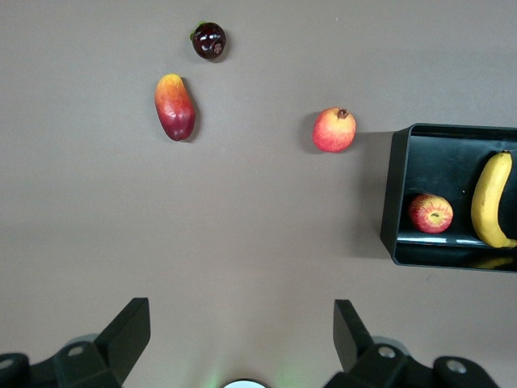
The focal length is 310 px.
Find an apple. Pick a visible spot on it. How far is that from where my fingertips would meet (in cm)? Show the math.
Where the fingertips would meet: at (241, 315), depth ≈ 16.4 cm
Apple: at (430, 213), depth ≈ 55.8 cm
Ahead = object depth - fingertip depth = 55.8 - 16.4 = 39.4 cm
Right of the fingertips ≈ 31.5 cm
Down from the fingertips ≈ -3.3 cm
Distance = sqrt(ahead^2 + right^2 + down^2) = sqrt(39.4^2 + 31.5^2 + (-3.3)^2) = 50.6 cm
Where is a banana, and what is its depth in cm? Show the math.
Pixel: (493, 200)
Edge pixels: (490, 157), (494, 247)
Apparent span = sqrt((494 - 490)^2 + (247 - 157)^2) = 90 px
True span ≈ 17.1 cm
Distance = focal length * true span / apparent span = 310 * 17.1 / 90 = 58.9 cm
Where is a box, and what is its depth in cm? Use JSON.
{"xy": [390, 194], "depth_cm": 58.4}
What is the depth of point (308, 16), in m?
0.571
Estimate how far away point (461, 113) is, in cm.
58.6
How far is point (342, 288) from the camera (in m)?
0.661
